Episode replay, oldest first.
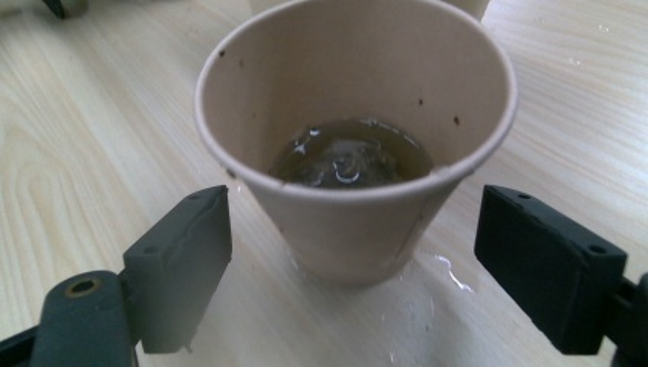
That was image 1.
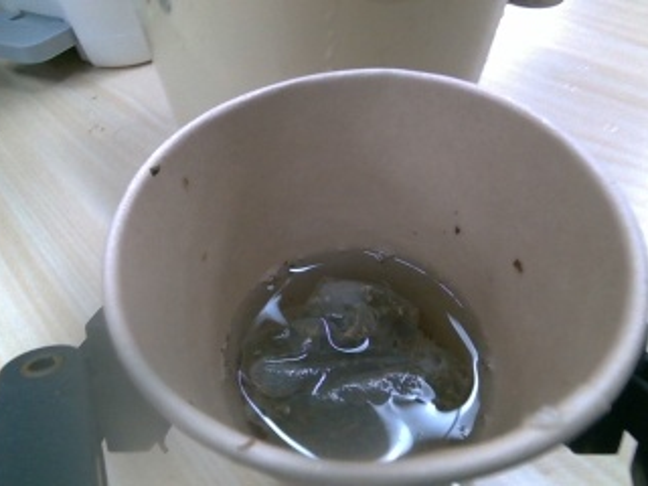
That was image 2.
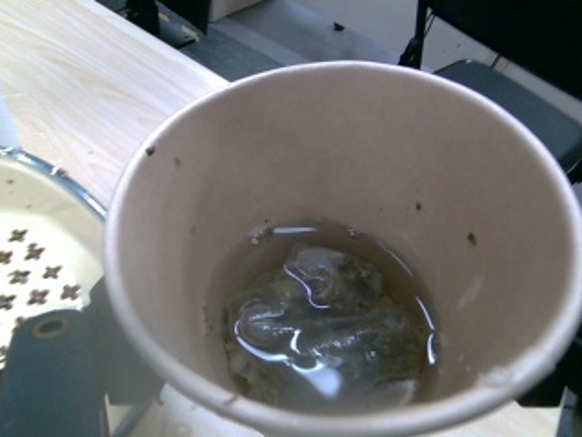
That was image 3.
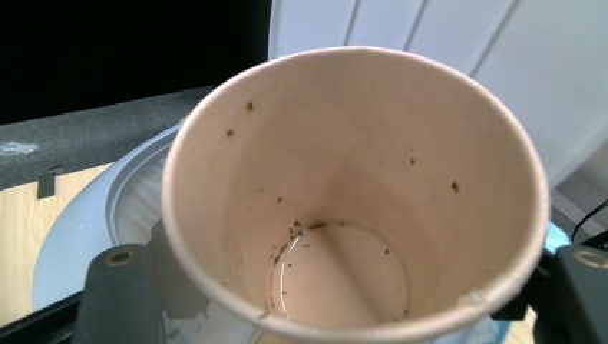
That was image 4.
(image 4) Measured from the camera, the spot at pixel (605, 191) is 1.368 m away.
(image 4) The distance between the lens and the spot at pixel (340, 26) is 0.172 m.
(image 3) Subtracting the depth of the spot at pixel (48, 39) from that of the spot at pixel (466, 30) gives 0.322 m.
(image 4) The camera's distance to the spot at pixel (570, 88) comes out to 0.112 m.
